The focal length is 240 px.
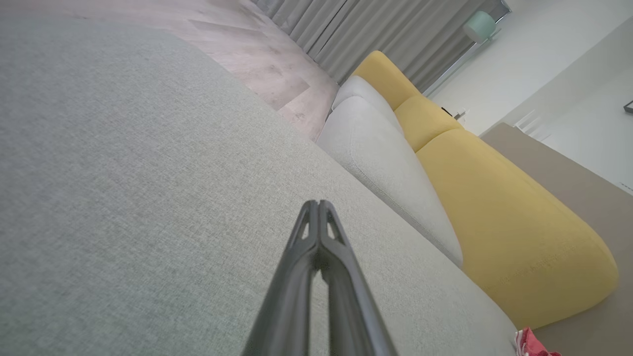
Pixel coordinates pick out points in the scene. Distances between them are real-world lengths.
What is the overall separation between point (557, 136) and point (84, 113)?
2163 millimetres

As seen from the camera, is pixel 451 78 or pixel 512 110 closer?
pixel 512 110

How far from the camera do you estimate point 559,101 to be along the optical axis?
149.5 centimetres

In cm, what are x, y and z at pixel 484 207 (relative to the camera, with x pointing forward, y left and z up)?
(90.9, -64.6, -7.2)

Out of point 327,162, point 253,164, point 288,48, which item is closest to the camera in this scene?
point 253,164

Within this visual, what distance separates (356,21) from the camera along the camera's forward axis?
2.992 meters

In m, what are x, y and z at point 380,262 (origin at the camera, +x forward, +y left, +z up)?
(0.295, -0.079, -0.090)

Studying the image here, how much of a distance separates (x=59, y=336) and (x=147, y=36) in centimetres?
35.3

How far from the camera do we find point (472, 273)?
2.549ft

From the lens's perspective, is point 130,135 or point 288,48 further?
point 288,48

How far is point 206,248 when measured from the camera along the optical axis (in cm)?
16.7

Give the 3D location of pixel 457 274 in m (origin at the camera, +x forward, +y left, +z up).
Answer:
(0.489, -0.291, -0.176)

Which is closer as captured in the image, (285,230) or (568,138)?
(285,230)

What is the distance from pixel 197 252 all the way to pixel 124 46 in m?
0.259

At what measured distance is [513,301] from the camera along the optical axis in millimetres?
708

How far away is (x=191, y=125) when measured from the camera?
0.766 feet

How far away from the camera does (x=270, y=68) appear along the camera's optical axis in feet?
5.779

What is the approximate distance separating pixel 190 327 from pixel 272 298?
0.108 metres

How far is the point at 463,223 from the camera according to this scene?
93.5cm

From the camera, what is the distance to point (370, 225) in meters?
0.342

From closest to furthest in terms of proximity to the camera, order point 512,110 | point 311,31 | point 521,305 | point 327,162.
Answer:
point 327,162
point 521,305
point 512,110
point 311,31

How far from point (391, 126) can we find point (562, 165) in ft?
2.696

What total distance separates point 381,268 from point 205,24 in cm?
177.9
